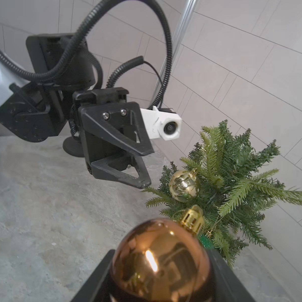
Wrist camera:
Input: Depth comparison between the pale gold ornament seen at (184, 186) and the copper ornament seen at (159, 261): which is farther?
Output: the pale gold ornament
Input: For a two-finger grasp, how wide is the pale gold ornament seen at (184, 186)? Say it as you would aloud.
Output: two inches
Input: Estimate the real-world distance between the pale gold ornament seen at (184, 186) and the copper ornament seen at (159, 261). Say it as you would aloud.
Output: nine inches
